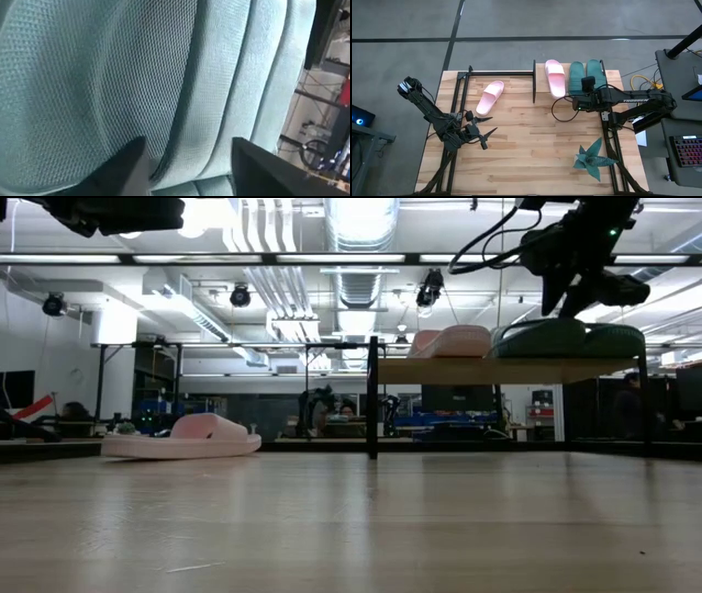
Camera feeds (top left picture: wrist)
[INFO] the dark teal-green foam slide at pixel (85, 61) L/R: left
